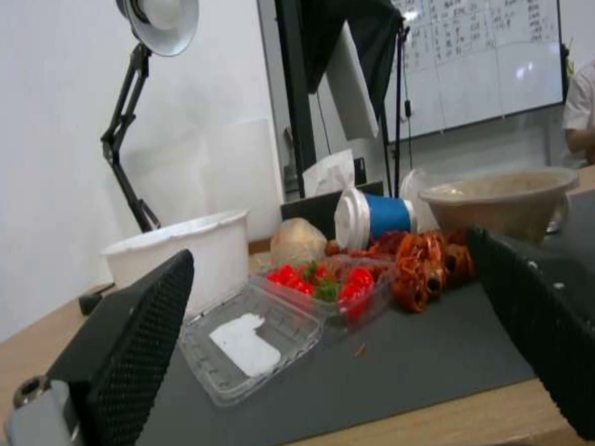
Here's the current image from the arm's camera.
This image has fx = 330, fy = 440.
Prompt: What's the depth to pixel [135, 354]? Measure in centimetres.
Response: 8.6 centimetres

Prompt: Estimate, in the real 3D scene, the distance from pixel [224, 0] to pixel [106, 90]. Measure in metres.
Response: 0.320 metres

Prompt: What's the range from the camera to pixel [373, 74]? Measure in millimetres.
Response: 1330 millimetres

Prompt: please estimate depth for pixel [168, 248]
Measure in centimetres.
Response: 41.9 centimetres

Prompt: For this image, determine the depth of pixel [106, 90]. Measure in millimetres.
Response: 775 millimetres

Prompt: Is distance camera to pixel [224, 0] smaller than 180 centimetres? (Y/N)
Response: Y

